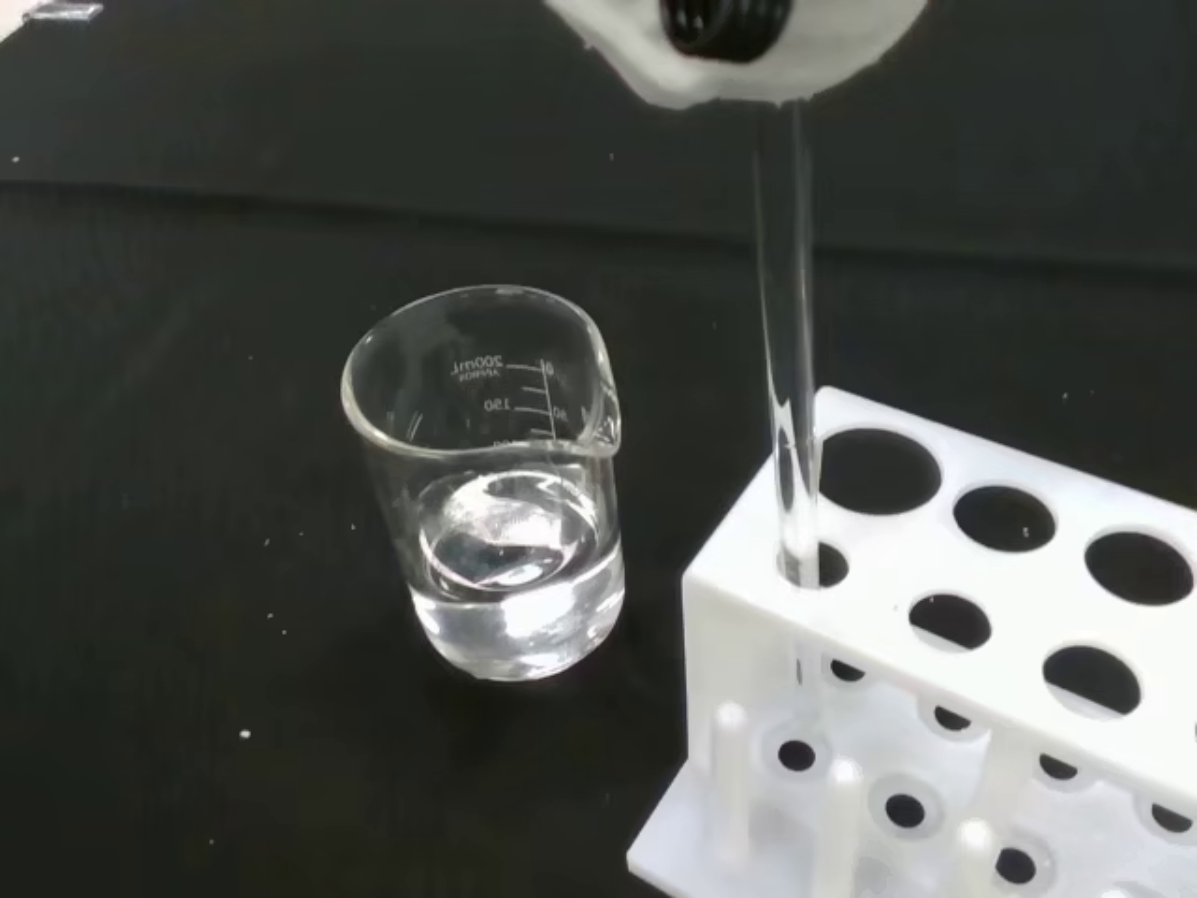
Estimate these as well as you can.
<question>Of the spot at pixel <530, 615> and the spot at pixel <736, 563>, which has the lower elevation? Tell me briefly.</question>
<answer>It's the spot at pixel <530, 615>.</answer>
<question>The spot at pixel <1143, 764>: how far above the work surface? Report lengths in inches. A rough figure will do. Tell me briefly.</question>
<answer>It's 3 inches up.</answer>
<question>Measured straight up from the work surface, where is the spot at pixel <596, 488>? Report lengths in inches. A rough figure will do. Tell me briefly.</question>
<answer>It's 3 inches up.</answer>
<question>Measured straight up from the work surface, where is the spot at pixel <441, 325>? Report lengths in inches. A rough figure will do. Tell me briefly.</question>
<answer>Its height is 4 inches.</answer>
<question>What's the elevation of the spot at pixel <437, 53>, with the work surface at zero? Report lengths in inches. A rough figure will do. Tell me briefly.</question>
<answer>It's 0 inches up.</answer>
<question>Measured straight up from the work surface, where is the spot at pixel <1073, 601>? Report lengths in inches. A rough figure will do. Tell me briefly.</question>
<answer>It's 4 inches up.</answer>
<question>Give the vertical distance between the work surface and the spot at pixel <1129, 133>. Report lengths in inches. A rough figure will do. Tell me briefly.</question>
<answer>It's 0 inches up.</answer>
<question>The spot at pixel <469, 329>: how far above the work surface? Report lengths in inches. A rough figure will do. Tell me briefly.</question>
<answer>Its height is 3 inches.</answer>
